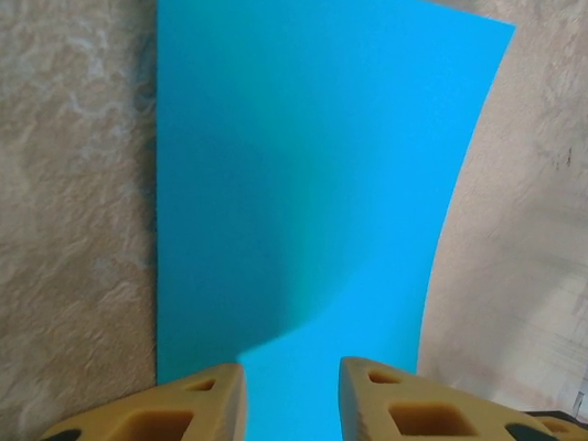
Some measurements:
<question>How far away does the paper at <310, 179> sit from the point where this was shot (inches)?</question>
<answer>3.5</answer>
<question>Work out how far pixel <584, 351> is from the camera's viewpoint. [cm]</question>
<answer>49.8</answer>
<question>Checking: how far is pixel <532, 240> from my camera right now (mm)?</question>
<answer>221</answer>
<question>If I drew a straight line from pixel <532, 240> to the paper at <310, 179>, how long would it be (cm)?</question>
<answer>17.9</answer>
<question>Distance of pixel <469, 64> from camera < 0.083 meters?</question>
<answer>No</answer>
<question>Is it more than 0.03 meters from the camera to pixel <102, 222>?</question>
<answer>Yes</answer>
